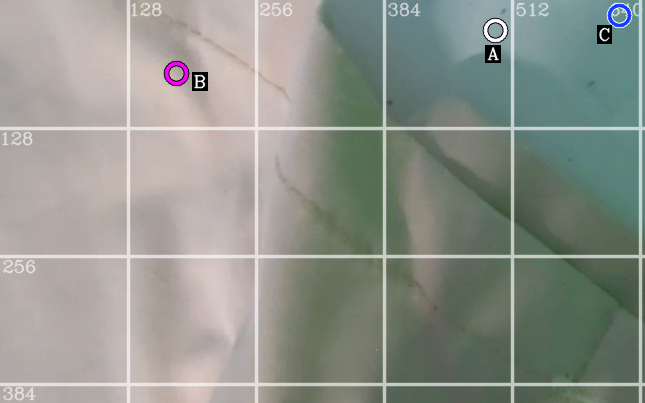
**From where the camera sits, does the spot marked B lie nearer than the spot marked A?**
no

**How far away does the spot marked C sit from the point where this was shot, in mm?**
92 mm

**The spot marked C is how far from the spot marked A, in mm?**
25 mm

